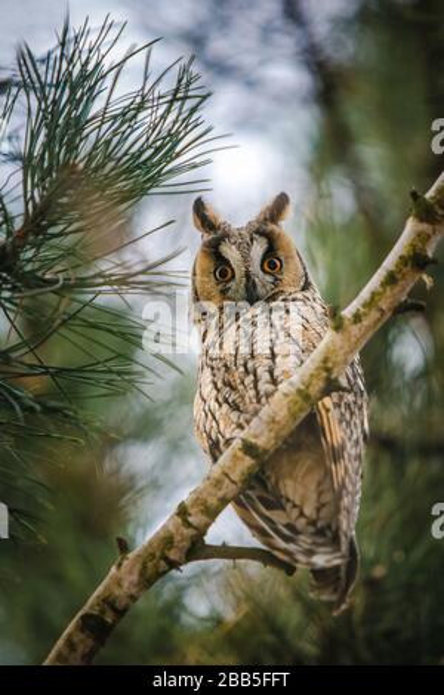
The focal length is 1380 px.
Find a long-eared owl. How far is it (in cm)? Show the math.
Pixel: (255, 371)
Opposite edges: (202, 200), (335, 608)
Size in pixels = sqrt((335 - 202)^2 + (608 - 200)^2) = 429 px
Real size ≈ 34.0 cm
Distance from the camera = focal length * real size / size in pixels = 1380 * 34.0 / 429 = 109.4 cm
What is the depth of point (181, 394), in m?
1.451
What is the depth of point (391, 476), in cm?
113.8
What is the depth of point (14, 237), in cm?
86.9
